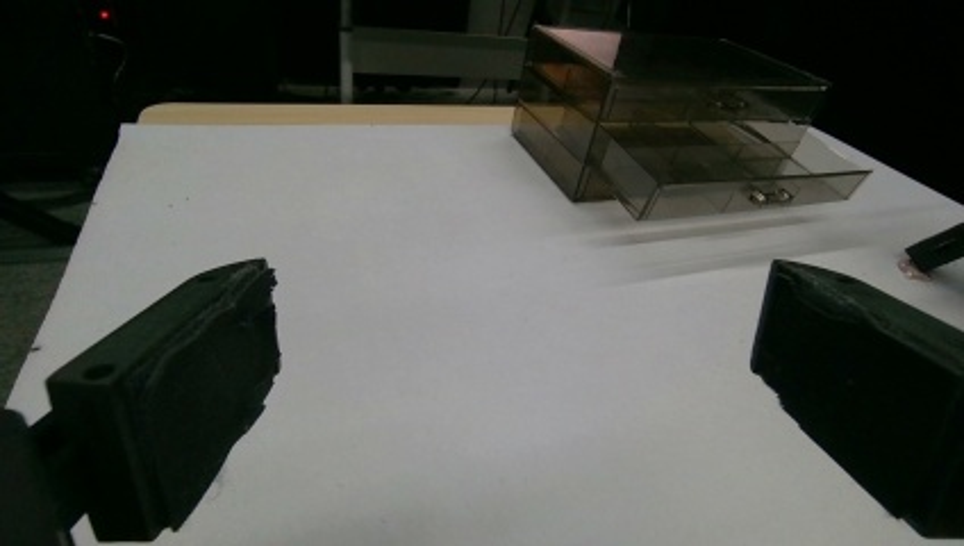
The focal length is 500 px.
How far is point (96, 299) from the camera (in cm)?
25.5
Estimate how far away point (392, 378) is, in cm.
24.7
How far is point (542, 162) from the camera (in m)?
0.45
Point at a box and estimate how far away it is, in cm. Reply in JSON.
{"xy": [660, 123], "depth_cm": 38.9}
